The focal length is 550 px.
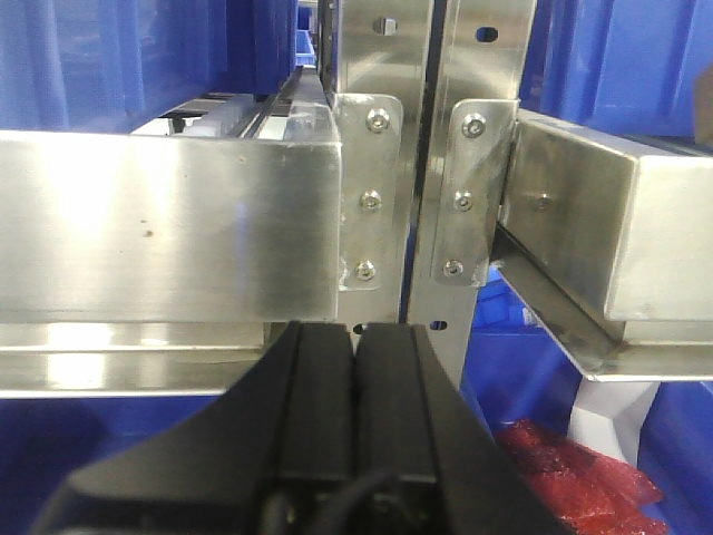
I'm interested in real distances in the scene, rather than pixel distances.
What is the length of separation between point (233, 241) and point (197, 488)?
142 millimetres

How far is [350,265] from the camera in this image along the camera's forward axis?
0.346 m

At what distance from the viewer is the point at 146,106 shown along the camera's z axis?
0.332 m

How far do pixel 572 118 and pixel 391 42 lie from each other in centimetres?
23.9

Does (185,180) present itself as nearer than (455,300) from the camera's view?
Yes

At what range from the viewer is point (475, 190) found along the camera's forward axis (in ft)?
1.120

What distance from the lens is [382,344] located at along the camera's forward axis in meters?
0.111

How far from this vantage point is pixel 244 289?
207mm

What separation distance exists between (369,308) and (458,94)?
0.490ft

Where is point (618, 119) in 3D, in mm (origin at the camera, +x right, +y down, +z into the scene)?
(231, -104, 465)

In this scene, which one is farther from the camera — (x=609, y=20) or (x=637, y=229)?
(x=609, y=20)

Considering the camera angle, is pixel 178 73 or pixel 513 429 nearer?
pixel 178 73

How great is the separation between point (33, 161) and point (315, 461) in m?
0.157

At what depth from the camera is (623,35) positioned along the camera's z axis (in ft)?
1.563

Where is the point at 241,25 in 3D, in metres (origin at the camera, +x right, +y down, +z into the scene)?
(-0.110, -0.235, 0.595)

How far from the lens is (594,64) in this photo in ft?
1.645

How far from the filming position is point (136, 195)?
7.49 inches

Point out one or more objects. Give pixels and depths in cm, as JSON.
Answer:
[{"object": "steel uprights", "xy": [390, 167], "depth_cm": 31.9}]
